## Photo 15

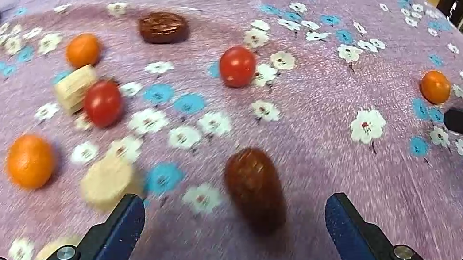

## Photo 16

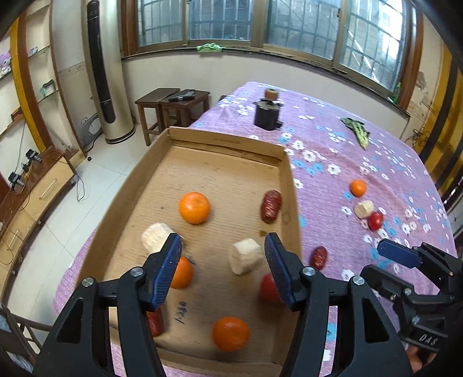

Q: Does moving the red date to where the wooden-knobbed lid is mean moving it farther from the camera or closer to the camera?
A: Farther.
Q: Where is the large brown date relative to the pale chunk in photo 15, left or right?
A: Right.
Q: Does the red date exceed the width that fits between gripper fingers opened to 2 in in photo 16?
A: No.
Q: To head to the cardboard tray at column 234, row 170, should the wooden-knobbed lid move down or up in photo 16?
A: Down.
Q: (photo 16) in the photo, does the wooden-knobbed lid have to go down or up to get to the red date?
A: Down.
